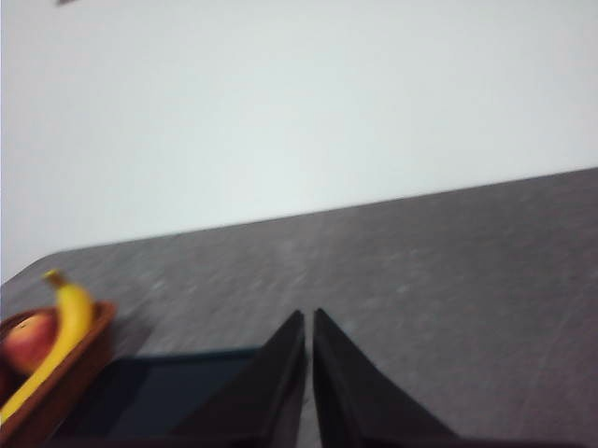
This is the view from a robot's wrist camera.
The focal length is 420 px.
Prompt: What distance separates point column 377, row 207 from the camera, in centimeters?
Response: 74.4

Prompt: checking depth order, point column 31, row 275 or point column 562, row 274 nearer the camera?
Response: point column 562, row 274

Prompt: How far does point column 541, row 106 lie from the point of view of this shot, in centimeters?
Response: 64.4

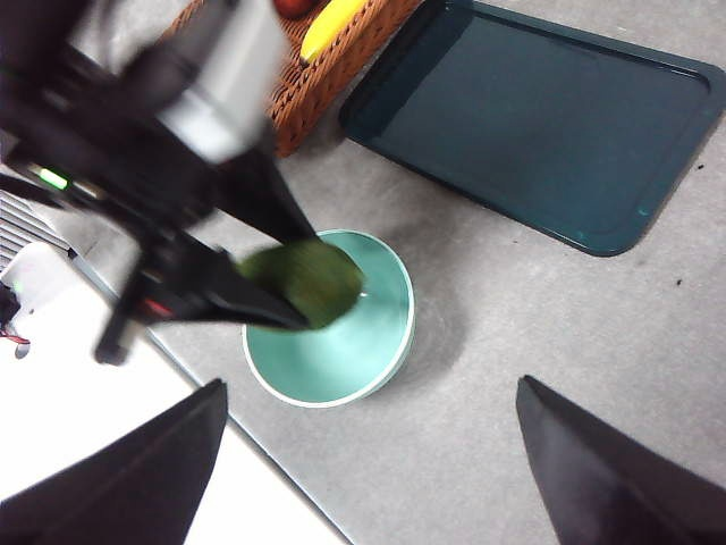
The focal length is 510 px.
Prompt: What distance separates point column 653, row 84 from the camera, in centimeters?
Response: 37.0

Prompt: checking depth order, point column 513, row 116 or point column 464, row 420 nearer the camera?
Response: point column 464, row 420

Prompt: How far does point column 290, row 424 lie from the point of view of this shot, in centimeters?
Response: 37.0

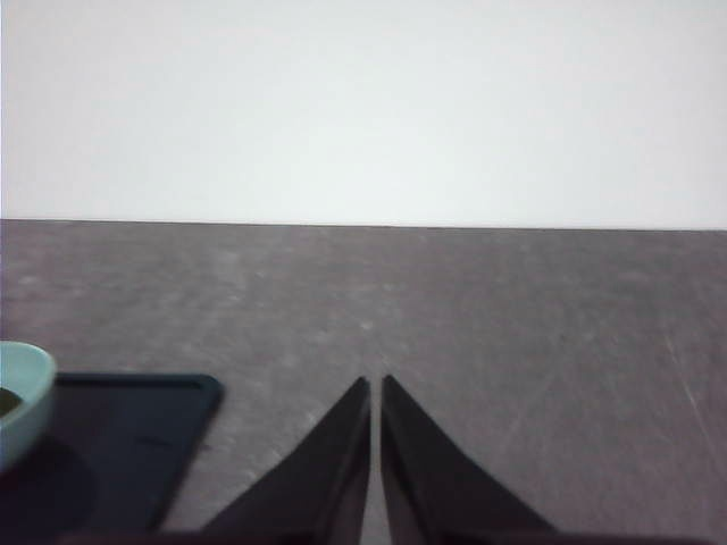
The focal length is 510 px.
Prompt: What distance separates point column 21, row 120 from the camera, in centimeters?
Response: 72.6

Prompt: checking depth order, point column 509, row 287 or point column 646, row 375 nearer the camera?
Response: point column 646, row 375

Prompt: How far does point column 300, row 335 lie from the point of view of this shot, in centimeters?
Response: 48.5

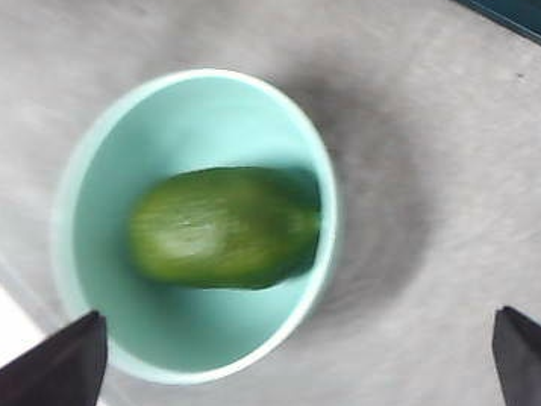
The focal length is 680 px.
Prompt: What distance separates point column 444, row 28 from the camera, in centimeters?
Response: 29.1

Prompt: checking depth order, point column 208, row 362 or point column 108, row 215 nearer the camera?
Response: point column 208, row 362

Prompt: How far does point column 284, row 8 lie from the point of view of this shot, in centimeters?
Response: 32.5

